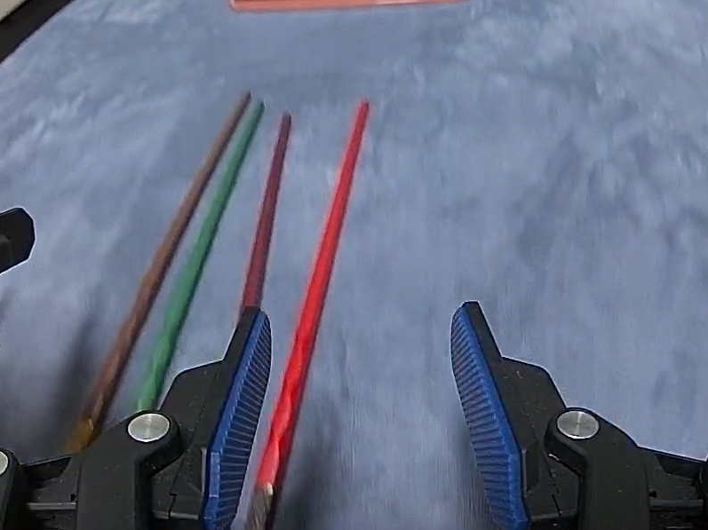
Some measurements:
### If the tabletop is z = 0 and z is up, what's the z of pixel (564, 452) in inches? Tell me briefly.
Measured up from the tabletop, pixel (564, 452) is at 3.6 inches.

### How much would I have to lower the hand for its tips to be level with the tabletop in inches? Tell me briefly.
The tool tip's height over the tabletop is 2.3 inches.

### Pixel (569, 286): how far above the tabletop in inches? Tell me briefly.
Relative to the tabletop, the height of pixel (569, 286) is 0.0 inches.

